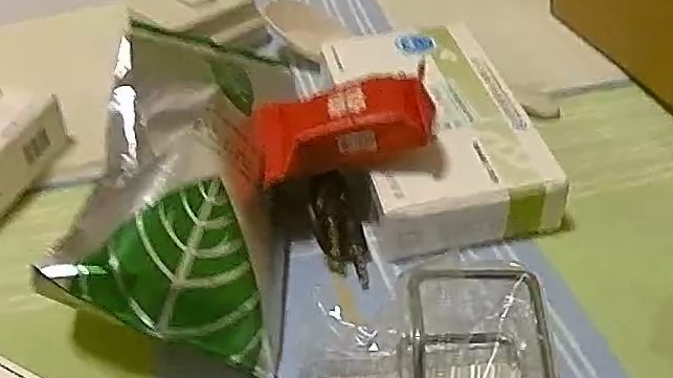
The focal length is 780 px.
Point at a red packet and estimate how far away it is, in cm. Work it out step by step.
Location: (372, 120)
Opposite edges: (261, 150), (433, 104)
Size in pixels = sqrt((433 - 261)**2 + (150 - 104)**2) = 178 px
Real size ~ 6.5 cm
Depth = focal length * real size / size in pixels = 780 * 6.5 / 178 = 28.5 cm
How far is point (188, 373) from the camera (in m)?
0.243
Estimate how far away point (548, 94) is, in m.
0.384
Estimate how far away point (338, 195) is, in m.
0.287
